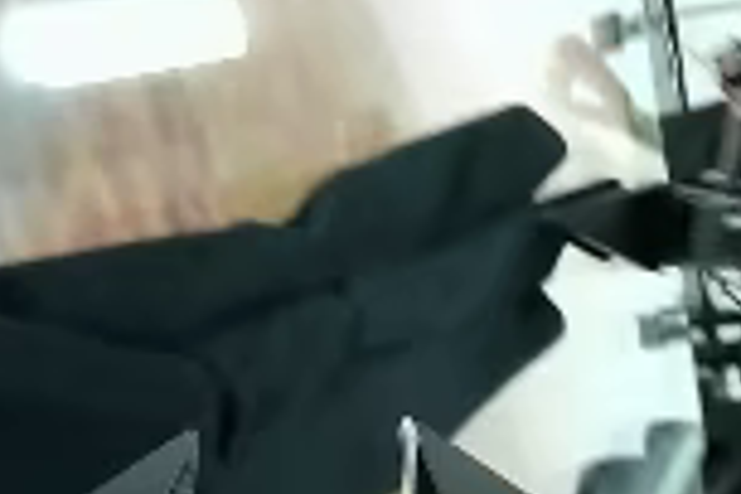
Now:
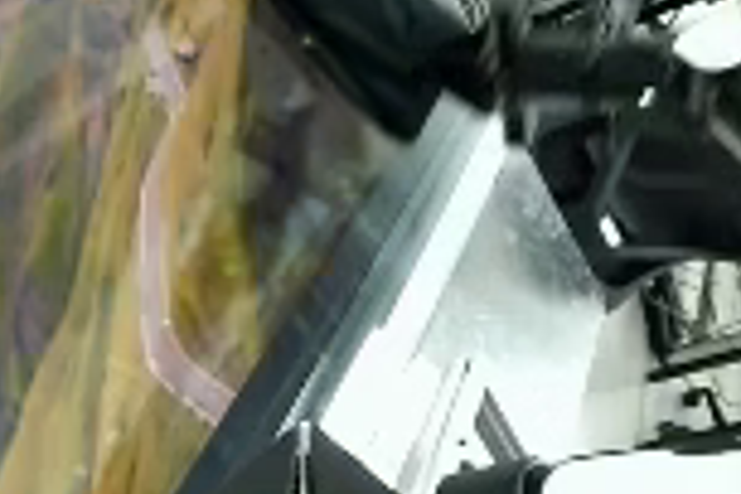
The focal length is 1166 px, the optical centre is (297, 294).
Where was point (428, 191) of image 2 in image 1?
out of view
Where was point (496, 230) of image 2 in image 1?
out of view
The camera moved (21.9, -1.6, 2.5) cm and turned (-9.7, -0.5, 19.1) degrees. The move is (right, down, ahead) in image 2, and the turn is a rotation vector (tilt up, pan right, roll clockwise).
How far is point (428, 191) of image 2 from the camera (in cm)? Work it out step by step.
Same point in image 1: out of view, so can't triangulate
Depth ≈ 104.2 cm
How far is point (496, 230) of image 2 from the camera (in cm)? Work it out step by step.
Same point in image 1: out of view, so can't triangulate
Depth ≈ 114.3 cm
